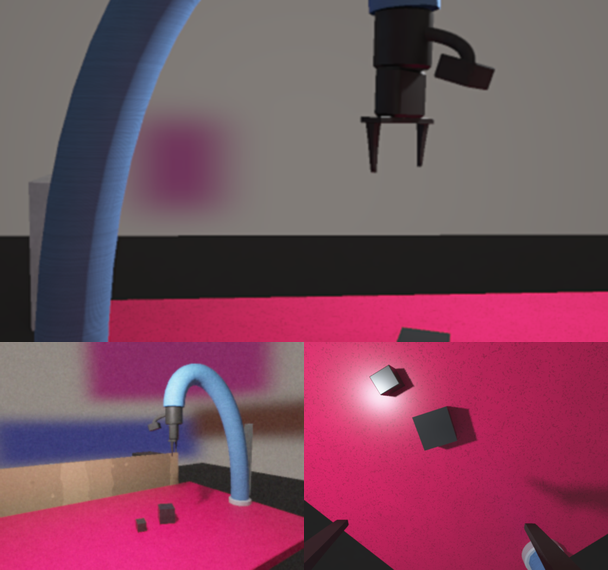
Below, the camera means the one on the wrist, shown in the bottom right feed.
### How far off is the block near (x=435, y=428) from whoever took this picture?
Roughly 26.8 centimetres from the viewpoint.

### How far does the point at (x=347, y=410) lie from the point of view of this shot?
Around 31.3 centimetres.

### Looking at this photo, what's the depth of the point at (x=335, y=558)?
It's roughly 141.5 centimetres from the lens.

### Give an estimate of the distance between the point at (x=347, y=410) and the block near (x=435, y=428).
They're about 17.4 centimetres apart.

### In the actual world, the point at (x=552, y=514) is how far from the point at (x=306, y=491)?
It comes to 51.8 centimetres.

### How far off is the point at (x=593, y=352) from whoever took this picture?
28.9 centimetres, roughly.

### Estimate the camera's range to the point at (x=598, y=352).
That's 28.9 centimetres.

